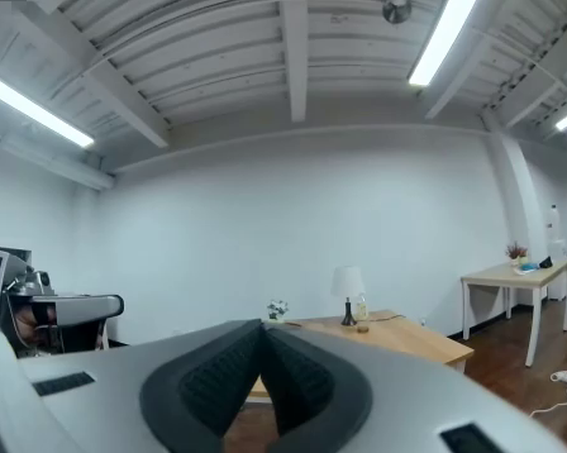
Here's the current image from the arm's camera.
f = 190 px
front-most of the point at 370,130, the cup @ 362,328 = cup @ 362,328
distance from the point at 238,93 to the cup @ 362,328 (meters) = 2.14
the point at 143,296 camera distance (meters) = 1.75
